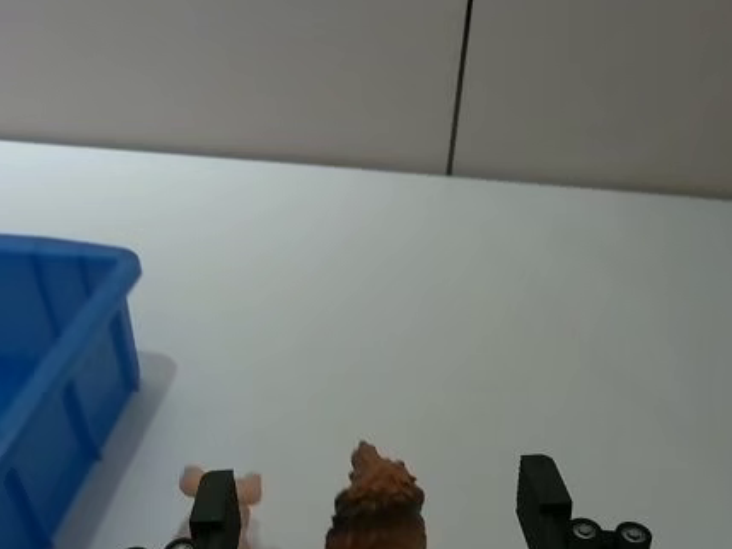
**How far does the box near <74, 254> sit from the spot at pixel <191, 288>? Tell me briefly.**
11.2 cm or so.

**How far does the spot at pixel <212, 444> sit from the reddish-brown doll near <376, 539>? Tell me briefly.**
13.1 cm or so.

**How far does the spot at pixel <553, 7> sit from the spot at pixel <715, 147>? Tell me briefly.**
17.2 cm or so.

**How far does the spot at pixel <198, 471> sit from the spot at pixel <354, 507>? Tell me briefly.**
10.4 cm or so.

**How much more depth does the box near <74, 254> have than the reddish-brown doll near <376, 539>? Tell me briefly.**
10.0 cm farther.

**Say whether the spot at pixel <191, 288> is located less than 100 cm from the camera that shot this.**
Yes

